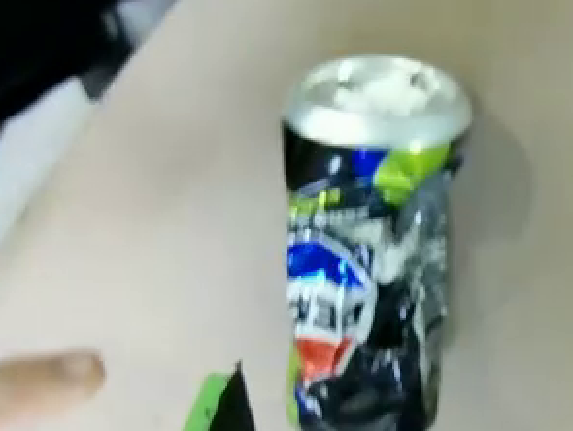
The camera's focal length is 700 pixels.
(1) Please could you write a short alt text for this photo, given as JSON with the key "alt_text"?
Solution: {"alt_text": "A blurry view of a crumpled black, green and silver drink can on a plain beige surface, with a fingertip at the left edge"}
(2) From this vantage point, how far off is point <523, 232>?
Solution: 218 mm
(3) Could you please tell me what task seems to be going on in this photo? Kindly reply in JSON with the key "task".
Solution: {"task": "reaching toward a crumpled drink can, probably to pick it up"}
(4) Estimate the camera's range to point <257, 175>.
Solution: 231 mm
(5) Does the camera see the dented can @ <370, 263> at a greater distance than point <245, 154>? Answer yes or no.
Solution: No
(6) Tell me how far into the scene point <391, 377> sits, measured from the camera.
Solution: 201 mm
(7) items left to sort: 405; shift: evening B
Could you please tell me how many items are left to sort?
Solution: 405 items
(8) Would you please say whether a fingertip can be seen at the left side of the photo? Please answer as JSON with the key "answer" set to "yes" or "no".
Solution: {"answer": "yes"}
